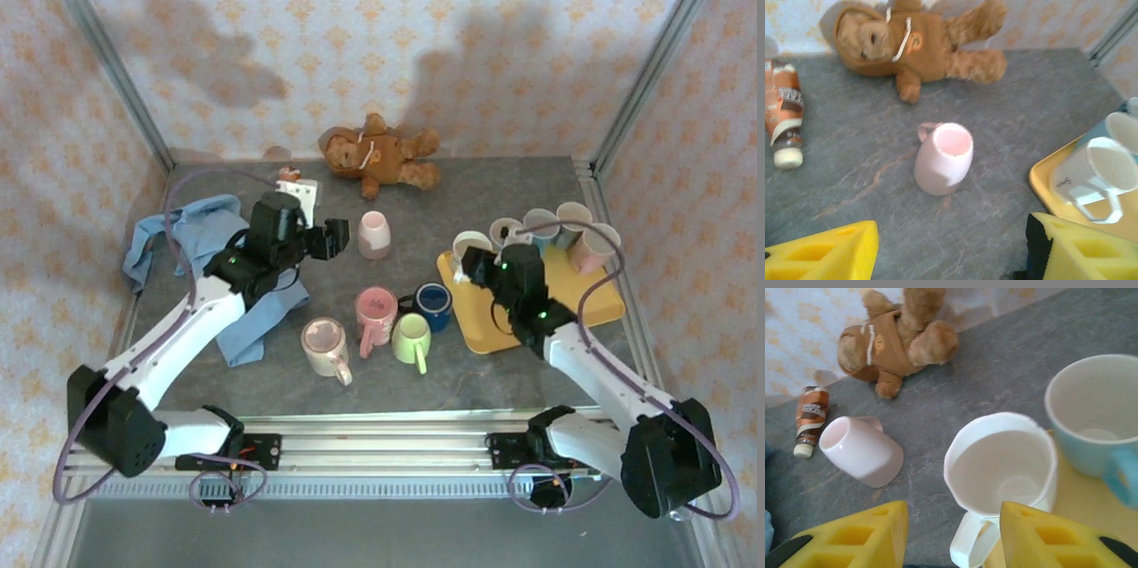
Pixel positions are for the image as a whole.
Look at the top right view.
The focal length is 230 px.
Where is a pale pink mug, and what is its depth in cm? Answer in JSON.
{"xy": [943, 158], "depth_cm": 28.2}
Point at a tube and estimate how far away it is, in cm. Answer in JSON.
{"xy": [785, 116], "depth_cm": 32.1}
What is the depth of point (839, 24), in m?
0.38
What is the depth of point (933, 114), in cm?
43.8
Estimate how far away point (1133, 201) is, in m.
0.43
